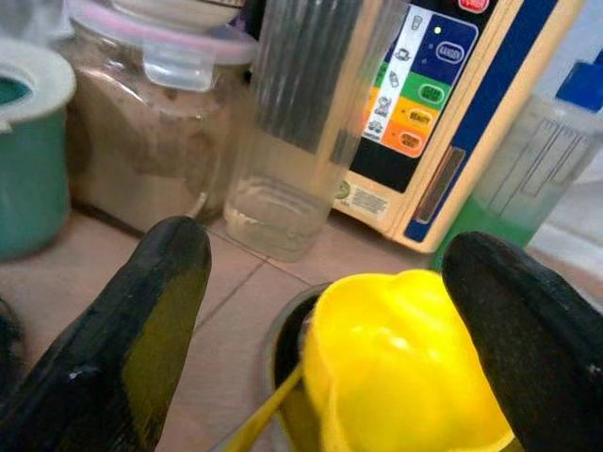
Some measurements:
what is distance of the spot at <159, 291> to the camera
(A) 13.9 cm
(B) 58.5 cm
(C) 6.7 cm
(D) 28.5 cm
(C) 6.7 cm

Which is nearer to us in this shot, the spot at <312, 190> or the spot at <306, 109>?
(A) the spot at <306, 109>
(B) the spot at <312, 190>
(A) the spot at <306, 109>

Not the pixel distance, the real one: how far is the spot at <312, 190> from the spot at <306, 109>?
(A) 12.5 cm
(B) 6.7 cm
(B) 6.7 cm

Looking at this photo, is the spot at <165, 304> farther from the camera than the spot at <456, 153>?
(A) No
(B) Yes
(A) No

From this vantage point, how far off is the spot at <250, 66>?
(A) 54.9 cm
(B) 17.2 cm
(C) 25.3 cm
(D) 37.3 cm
(C) 25.3 cm

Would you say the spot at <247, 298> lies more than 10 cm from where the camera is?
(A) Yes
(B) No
(A) Yes

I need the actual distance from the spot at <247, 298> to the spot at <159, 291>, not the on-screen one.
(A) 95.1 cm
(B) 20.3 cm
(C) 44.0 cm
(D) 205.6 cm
(B) 20.3 cm

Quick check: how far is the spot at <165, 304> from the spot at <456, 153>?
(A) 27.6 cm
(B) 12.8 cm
(A) 27.6 cm

